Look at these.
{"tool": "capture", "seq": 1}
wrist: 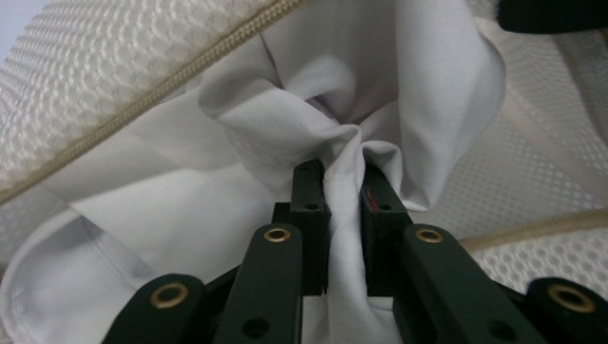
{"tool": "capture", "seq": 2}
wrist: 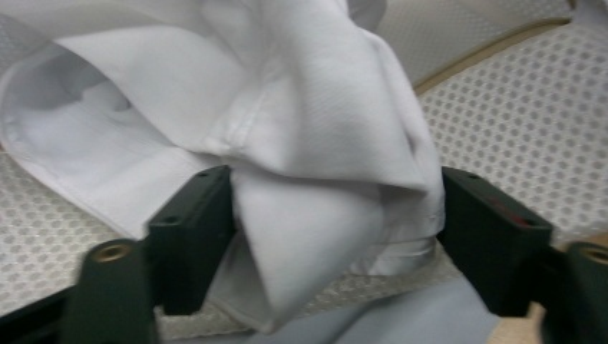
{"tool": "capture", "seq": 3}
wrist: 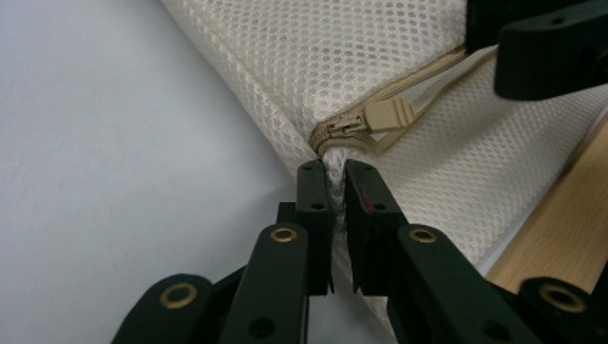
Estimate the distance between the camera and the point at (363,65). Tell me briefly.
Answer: Depth: 0.108 m.
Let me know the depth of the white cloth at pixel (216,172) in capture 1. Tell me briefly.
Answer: 0.138 m.
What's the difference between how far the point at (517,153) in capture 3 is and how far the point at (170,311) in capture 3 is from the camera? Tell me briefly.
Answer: About 0.105 m.
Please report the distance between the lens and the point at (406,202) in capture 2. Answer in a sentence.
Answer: I'd say 0.086 m.
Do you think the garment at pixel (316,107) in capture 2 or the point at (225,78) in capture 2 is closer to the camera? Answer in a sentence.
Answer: The garment at pixel (316,107) in capture 2 sits closer.
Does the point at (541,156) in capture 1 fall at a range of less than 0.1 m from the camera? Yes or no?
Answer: No.
